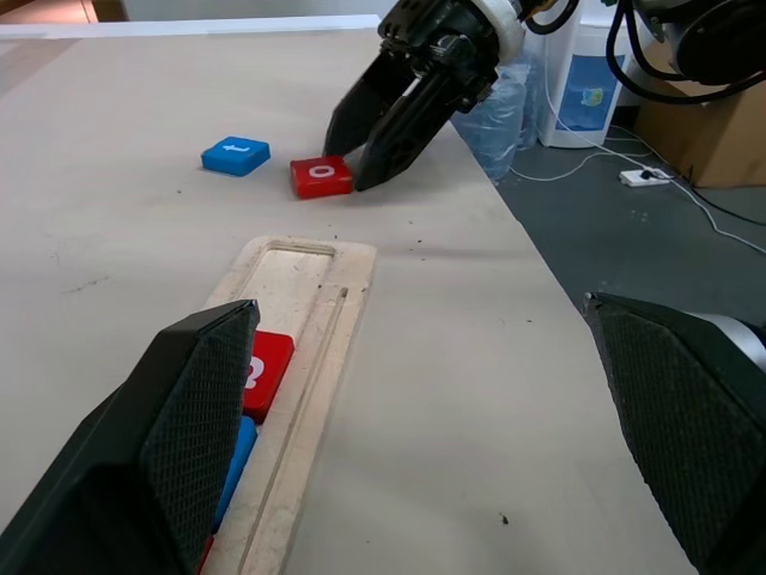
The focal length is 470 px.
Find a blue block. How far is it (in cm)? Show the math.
Position in the image: (235, 156)
Edge pixels: (207, 151), (264, 161)
Apparent size = √((264 - 207)² + (161 - 151)²) = 58 px
True size ≈ 3.4 cm
Depth = focal length × true size / apparent size = 470 × 3.4 / 58 = 27.6 cm
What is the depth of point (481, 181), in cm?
25.1
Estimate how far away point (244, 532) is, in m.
0.109
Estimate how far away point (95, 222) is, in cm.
22.4
